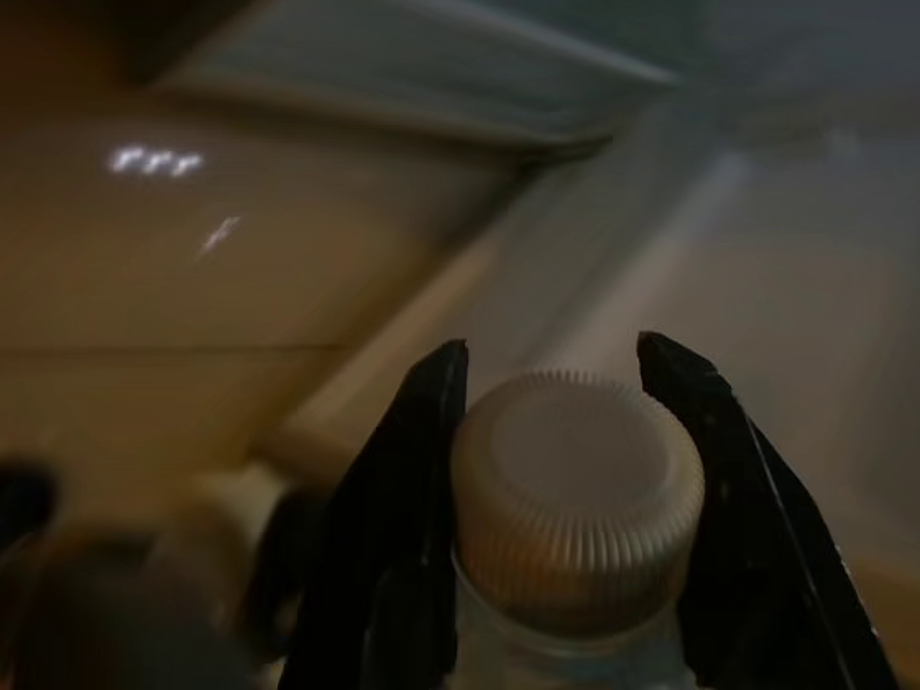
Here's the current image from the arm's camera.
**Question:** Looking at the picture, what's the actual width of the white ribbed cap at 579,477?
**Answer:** 0.025 m

